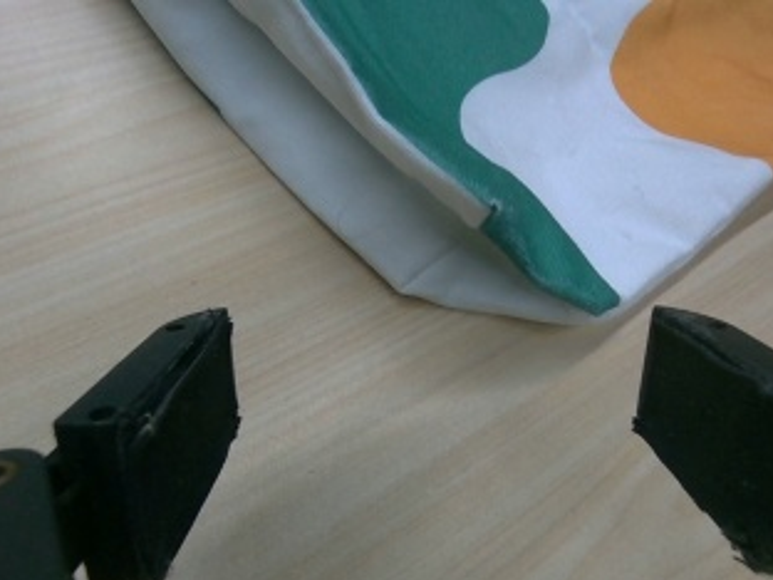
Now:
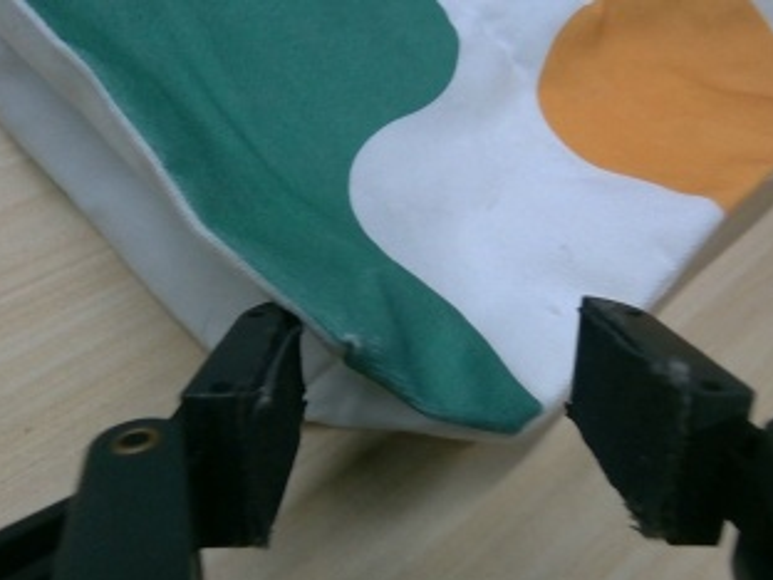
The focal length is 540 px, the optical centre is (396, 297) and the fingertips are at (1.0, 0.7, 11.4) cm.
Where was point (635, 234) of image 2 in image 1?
[697, 182]
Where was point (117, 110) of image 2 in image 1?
[314, 24]
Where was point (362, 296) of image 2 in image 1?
[495, 181]
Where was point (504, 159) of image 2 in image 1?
[583, 119]
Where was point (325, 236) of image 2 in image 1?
[455, 144]
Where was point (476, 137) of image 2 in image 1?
[559, 98]
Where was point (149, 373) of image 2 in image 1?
[289, 252]
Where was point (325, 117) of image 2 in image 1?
[441, 64]
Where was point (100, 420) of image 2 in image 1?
[251, 282]
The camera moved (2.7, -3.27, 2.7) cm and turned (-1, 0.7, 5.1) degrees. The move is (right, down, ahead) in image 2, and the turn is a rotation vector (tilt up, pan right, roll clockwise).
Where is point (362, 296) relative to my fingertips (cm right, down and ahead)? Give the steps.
Match in image 1: (495, 181)
Lens distortion: small
Corrected for the turn = (495, 181) rotated by (1, -0.7, -5.1) degrees = (477, 163)
Parallax in y = 163 - 296 = -133 px
Pixels from centre = 163 - 297 = -134 px
Depth = (focal length * move down - pixels from centre * move ahead) / parallax = (540 * (-3.27) - (-134) * 2.7) / (-133) = (-1765.8 - (-361.8)) / (-133) = -1404 / (-133) = 10.6 cm
Right of the camera = (x - centre x) * depth / focal length = (362 - 396) * 10.6 / 540 = -0.7 cm
Down from the camera = (y - centre y) * depth / focal length = (296 - 297) * 10.6 / 540 = 0.0 cm
Offset = (right, down, depth) - fingertips = (-0.7, 0.0, 10.6) - (1.0, 0.7, 11.4) = (-1.7, -0.7, -0.8) cm
If I closed now, would that point be between the fingertips? yes
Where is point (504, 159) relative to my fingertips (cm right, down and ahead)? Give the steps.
Match in image 1: (583, 119)
Lens distortion: small
Corrected for the turn = (583, 119) rotated by (1, -0.7, -5.1) degrees = (560, 94)
Parallax in y = 94 - 159 = -65 px
Pixels from centre = 94 - 297 = -203 px
Depth = (focal length * move down - pixels from centre * move ahead) / parallax = (540 * (-3.27) - (-203) * 2.7) / (-65) = (-1765.8 - (-548.1)) / (-65) = -1217.7 / (-65) = 18.7 cm
Right of the camera = (x - centre x) * depth / focal length = (504 - 396) * 18.7 / 540 = 3.7 cm
Down from the camera = (y - centre y) * depth / focal length = (159 - 297) * 18.7 / 540 = -4.8 cm
Offset = (right, down, depth) - fingertips = (3.7, -4.8, 18.7) - (1.0, 0.7, 11.4) = (2.7, -5.5, 7.3) cm
If I closed now, would that point be between the fingertips? no
